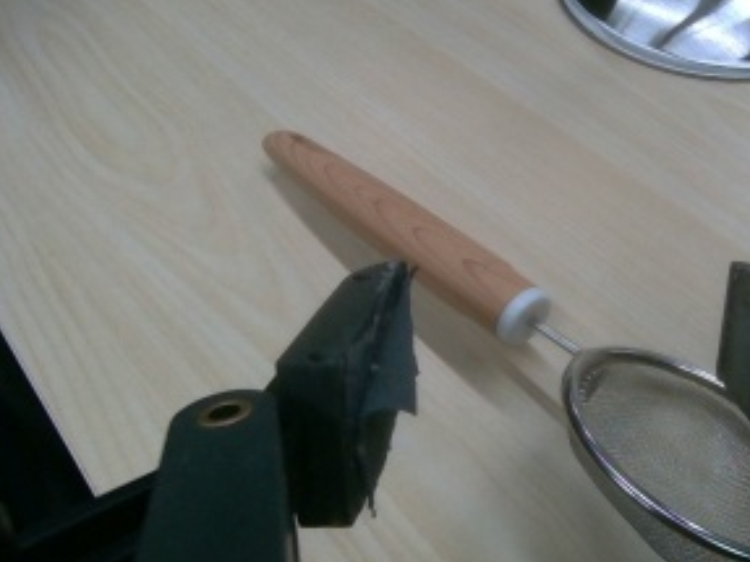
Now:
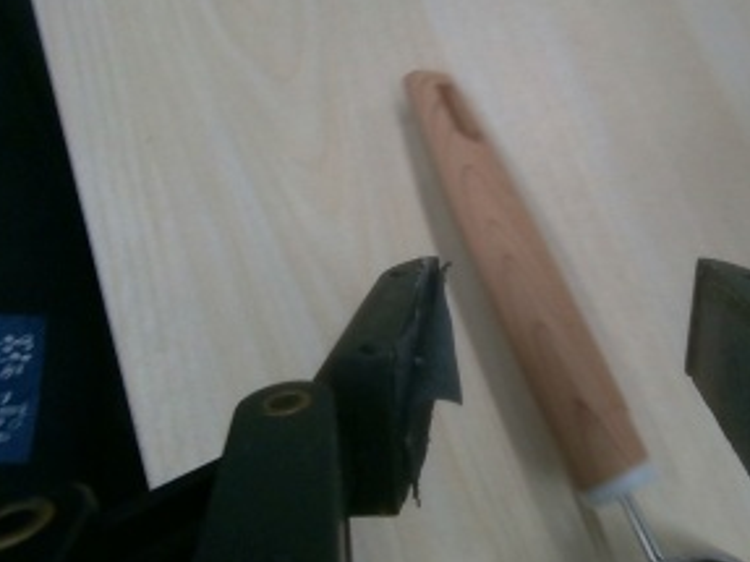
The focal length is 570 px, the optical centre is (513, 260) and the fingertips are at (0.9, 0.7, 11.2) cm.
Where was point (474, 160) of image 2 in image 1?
[331, 160]
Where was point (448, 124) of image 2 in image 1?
[304, 150]
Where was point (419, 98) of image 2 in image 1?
[278, 147]
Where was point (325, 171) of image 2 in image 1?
[217, 227]
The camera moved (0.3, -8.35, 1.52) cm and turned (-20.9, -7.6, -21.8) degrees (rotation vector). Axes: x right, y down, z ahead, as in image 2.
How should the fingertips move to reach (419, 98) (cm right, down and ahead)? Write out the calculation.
Same point in image 1: (278, 147)
Lens distortion: small
Corrected for the turn = (278, 147) rotated by (20.9, 7.6, 21.8) degrees = (436, -164)
Disparity in y = -164 − 98 = -262 px
Pixels from centre = -164 − 260 = -424 px
Depth = (focal length × move down − pixels from centre × move ahead) / disparity = (570 × (-8.35) − (-424) × 1.52) / (-262) = (-4759.5 − (-644.48)) / (-262) = -4115.02 / (-262) = 15.7 cm
Right of the camera = (x − centre x) × depth / focal length = (419 − 513) × 15.7 / 570 = -2.6 cm
Down from the camera = (y − centre y) × depth / focal length = (98 − 260) × 15.7 / 570 = -4.5 cm
From the fingertips = (right, down, depth) − fingertips = (-2.6, -4.5, 15.7) − (0.9, 0.7, 11.2) = (-3.5, -5.2, 4.5) cm
Between the fingers? no
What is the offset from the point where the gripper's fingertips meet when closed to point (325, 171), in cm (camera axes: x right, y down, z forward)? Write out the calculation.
Same point in image 1: (217, 227)
Lens distortion: small
Corrected for the turn = (217, 227) rotated by (20.9, 7.6, 21.8) degrees = (352, -89)
Disparity in y = -89 − 171 = -260 px
Pixels from centre = -89 − 260 = -349 px
Depth = (focal length × move down − pixels from centre × move ahead) / disparity = (570 × (-8.35) − (-349) × 1.52) / (-260) = (-4759.5 − (-530.48)) / (-260) = -4229.02 / (-260) = 16.3 cm
Right of the camera = (x − centre x) × depth / focal length = (325 − 513) × 16.3 / 570 = -5.4 cm
Down from the camera = (y − centre y) × depth / focal length = (171 − 260) × 16.3 / 570 = -2.5 cm
From the fingertips = (right, down, depth) − fingertips = (-5.4, -2.5, 16.3) − (0.9, 0.7, 11.2) = (-6.3, -3.2, 5.1) cm
Between the fingers? no
